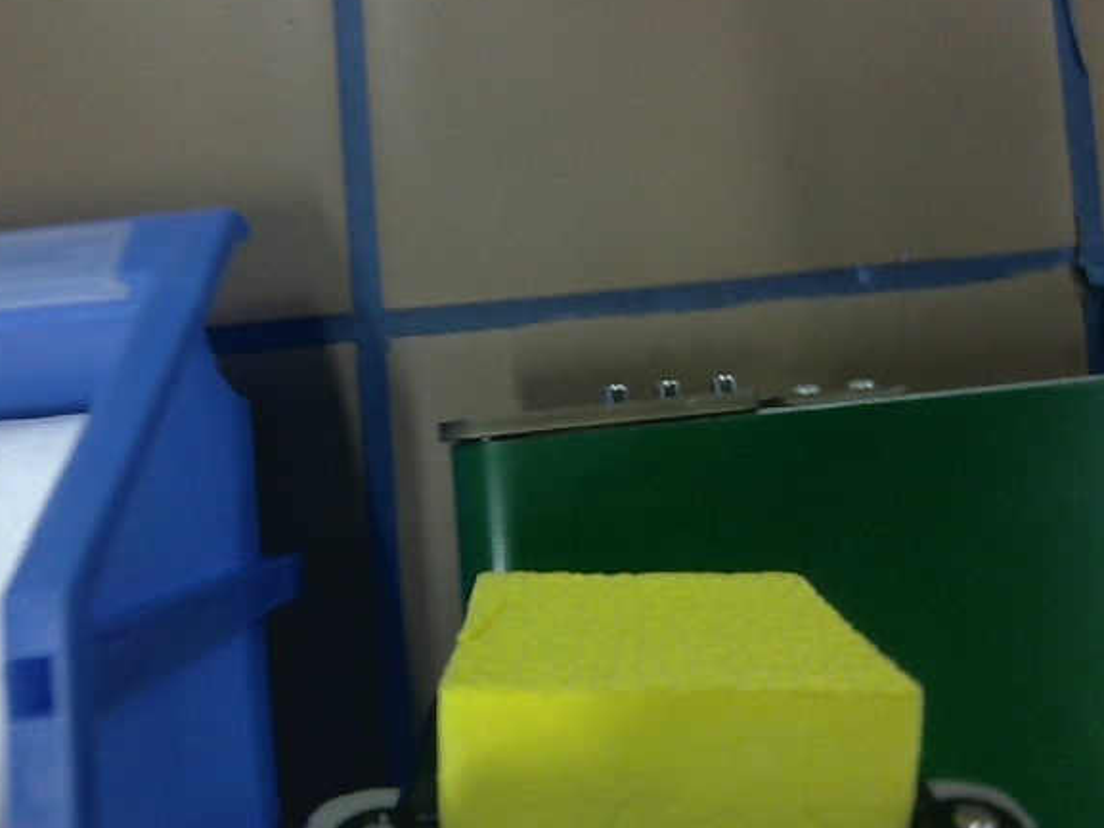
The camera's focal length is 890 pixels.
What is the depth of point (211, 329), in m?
0.30
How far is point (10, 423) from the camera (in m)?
0.26
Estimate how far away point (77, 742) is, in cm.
15.3
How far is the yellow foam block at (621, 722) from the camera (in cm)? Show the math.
Real size ≈ 5.9 cm
Edges: (439, 722), (921, 722)
Size in pixels = 921 - 439 = 482 px
Depth = focal length × real size / size in pixels = 890 × 5.9 / 482 = 10.9 cm
